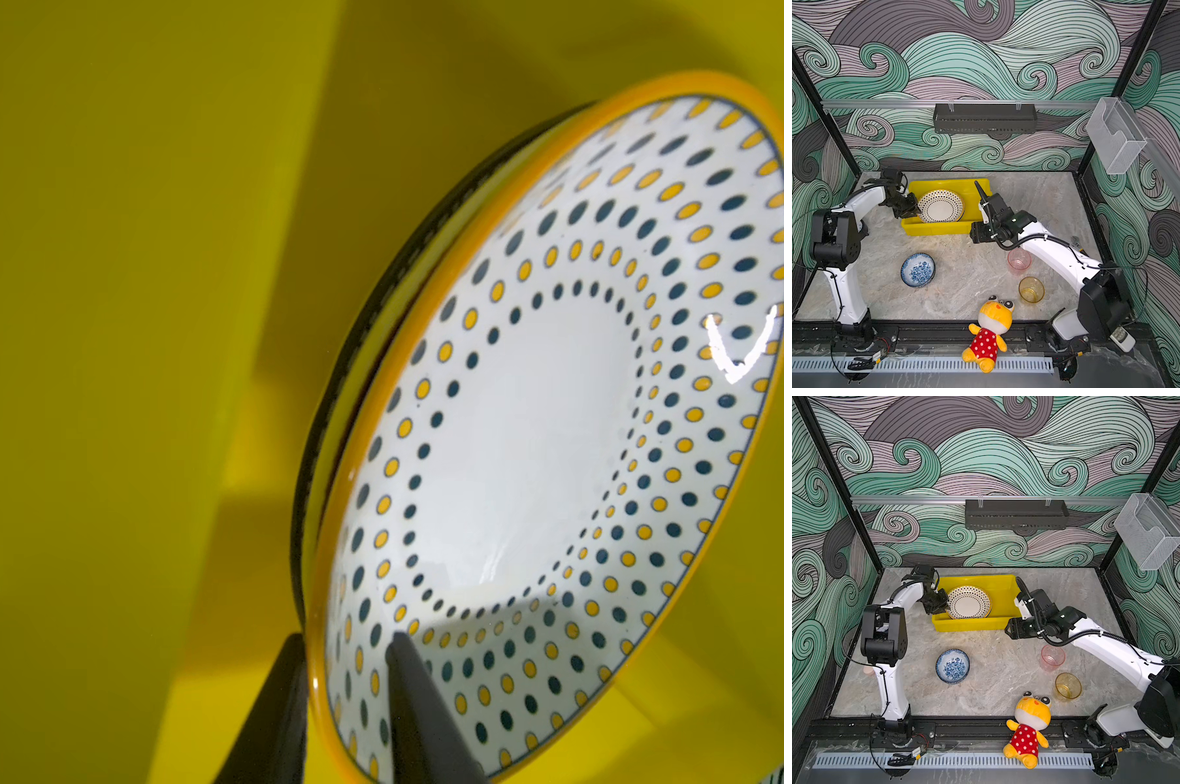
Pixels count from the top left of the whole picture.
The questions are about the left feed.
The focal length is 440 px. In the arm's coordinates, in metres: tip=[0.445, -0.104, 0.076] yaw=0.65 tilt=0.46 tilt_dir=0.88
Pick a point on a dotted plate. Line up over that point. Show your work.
Dotted plate: at (532, 433)
Going straight down, the gripper lands at: (325, 621)
Error right in the image ≈ 0.086 m
Error up in the image ≈ 0.019 m
Image right, in the arm's axes = (cos(yaw), sin(yaw)) = (cos(0.65), sin(0.65)) = (0.796, 0.605)
Image up, in the arm's axes = (-sin(yaw), cos(yaw)) = (-0.605, 0.796)
Move = error right * image right + error up * image up = 0.086 * (0.796, 0.605) + 0.019 * (-0.605, 0.796) = (0.057, 0.067) m
Target = tip + move = (0.445, -0.104) + (0.057, 0.067) = (0.502, -0.037) m
Length of the move = sqrt(0.057^2 + 0.067^2) = 0.088 m
Lined up to begin with (within 0.02 m)? 0.088 >= 0.02, so no
